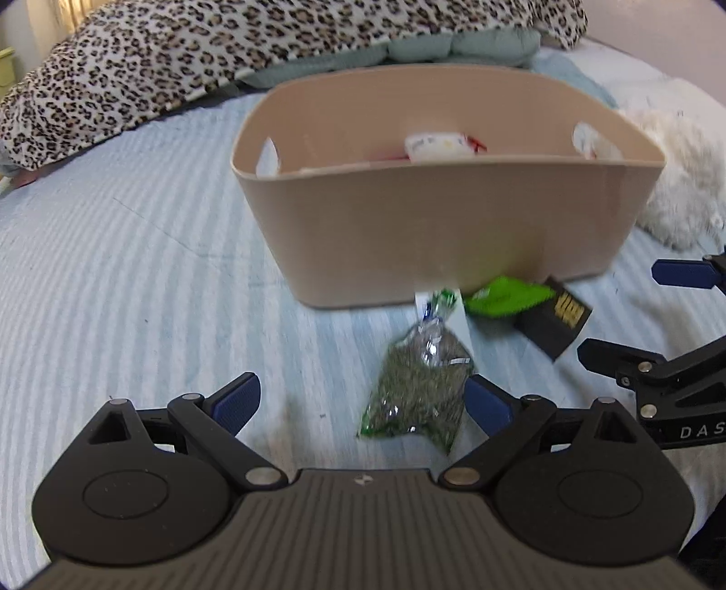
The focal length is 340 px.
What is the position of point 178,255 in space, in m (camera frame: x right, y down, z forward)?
(-0.168, -0.036, 0.273)

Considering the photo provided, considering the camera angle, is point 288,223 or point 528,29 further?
point 528,29

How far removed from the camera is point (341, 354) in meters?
0.212

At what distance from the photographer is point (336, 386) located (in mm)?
198

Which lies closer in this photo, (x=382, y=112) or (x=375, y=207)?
(x=375, y=207)

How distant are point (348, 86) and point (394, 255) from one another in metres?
0.200

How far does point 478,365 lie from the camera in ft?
0.656

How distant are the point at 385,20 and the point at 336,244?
22.13 inches

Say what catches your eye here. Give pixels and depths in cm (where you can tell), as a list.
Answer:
- herb bag (420, 386)
- beige bin (436, 227): 17.3 cm
- bed (114, 272): 26.4 cm

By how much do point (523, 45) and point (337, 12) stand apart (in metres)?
0.428

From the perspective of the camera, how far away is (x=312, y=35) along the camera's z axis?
47.2 cm

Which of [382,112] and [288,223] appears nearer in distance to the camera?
[288,223]

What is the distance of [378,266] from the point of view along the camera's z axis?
7.86 inches

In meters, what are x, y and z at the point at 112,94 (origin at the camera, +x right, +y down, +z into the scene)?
(-0.491, -0.392, 0.434)

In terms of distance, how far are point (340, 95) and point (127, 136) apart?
496mm

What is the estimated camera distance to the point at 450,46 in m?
0.578

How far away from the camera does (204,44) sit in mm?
429

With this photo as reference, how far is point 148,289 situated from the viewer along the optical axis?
0.250 metres
